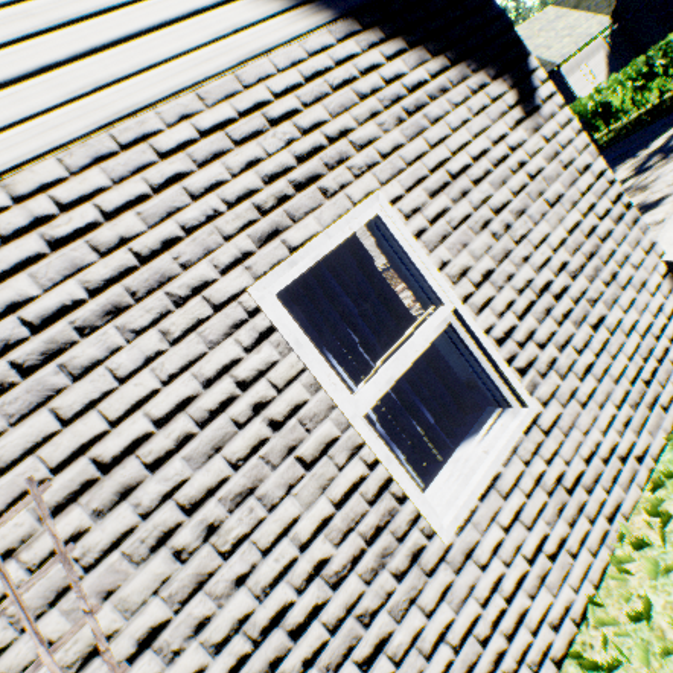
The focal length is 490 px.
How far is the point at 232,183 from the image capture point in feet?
7.63

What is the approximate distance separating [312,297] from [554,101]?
8.39 ft

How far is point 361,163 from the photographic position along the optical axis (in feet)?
9.07

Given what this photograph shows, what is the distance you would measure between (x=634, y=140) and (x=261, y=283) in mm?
13031

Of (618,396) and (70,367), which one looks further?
(618,396)

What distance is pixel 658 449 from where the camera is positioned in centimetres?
354

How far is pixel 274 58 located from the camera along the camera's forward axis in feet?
8.58

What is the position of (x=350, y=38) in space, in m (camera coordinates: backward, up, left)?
(-2.93, 1.78, -0.07)

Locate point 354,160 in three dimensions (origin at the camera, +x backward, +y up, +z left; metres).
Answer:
(-2.74, 0.98, -0.08)

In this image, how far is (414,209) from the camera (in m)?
2.89

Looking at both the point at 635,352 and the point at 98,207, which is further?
the point at 635,352

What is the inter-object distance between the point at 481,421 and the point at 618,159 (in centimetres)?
919

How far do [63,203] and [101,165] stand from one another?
25cm

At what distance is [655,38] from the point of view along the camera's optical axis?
37.4 meters

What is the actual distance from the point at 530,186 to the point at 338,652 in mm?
3042

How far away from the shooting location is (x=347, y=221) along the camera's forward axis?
2610 millimetres

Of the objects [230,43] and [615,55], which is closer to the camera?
[230,43]

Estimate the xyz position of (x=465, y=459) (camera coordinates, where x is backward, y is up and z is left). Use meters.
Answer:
(-2.97, -0.72, -0.74)

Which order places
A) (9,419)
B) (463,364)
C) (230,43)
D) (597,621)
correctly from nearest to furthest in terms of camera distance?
1. (9,419)
2. (230,43)
3. (597,621)
4. (463,364)

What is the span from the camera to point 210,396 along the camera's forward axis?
81.0 inches

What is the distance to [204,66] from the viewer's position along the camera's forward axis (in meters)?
2.39

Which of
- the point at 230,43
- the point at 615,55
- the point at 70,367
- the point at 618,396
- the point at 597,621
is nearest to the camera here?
the point at 70,367

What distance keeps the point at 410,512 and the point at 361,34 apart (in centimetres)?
276
